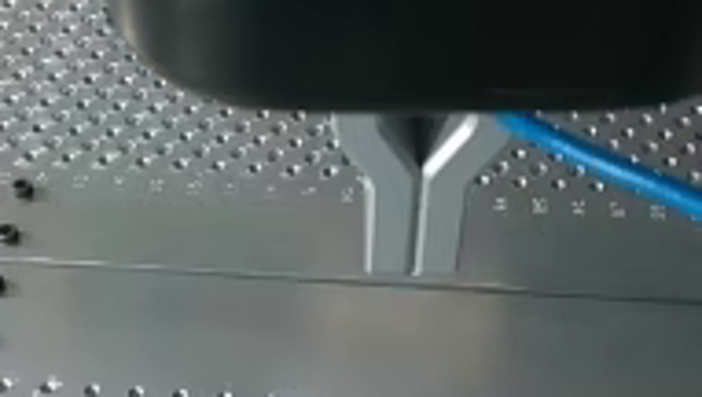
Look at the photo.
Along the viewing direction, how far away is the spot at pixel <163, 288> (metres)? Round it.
0.54 metres
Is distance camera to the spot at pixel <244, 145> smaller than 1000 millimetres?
yes
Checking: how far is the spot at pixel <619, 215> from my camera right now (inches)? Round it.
23 inches
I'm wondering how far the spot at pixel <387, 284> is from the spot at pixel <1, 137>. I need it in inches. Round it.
9 inches
